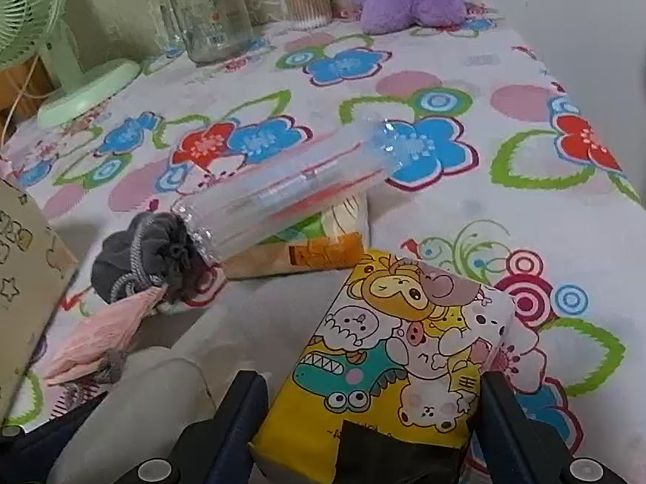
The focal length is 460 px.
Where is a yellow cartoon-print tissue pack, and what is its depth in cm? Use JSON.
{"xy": [371, 414], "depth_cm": 10.4}
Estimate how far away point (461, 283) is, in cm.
13.3
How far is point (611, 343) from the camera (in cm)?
16.4
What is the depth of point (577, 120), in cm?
28.1
